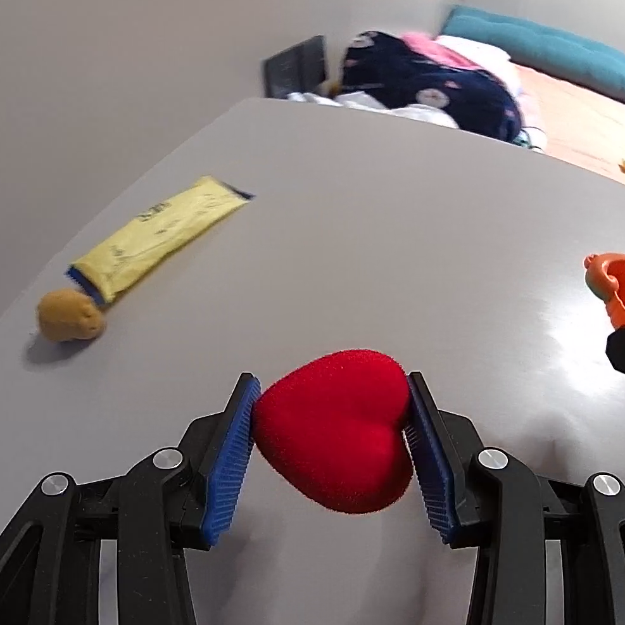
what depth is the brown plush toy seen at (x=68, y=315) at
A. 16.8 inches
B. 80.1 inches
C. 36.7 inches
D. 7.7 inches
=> D.
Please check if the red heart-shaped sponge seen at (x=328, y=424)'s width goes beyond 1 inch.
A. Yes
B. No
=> A.
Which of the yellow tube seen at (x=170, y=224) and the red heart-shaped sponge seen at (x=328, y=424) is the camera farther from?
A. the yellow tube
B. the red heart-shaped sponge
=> A.
